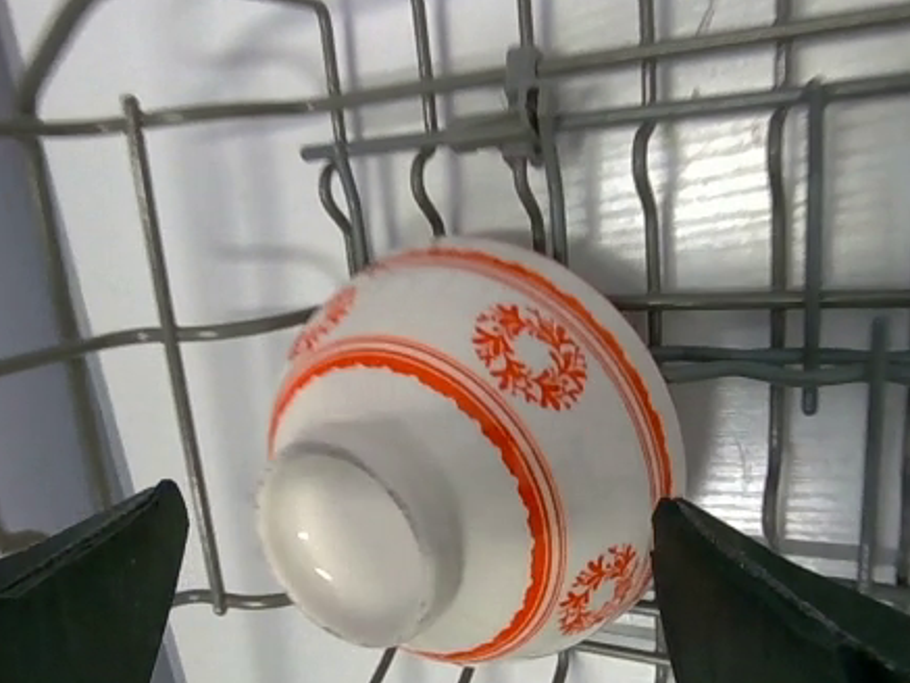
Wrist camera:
Counting only the direction the gripper points, the white round bowl @ (463, 457) is ahead of the jaw tips by 2 centimeters.
